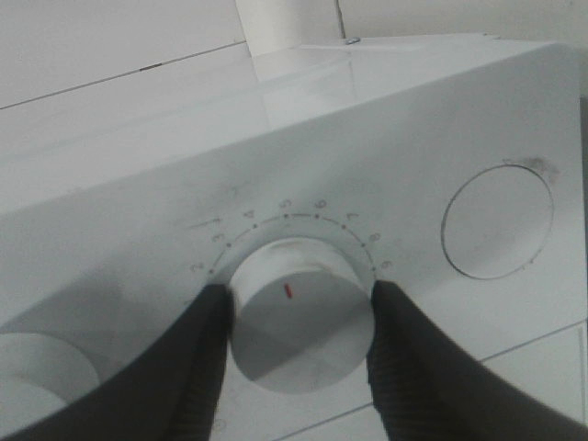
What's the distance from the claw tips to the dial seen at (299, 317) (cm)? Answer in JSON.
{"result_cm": 1.2}

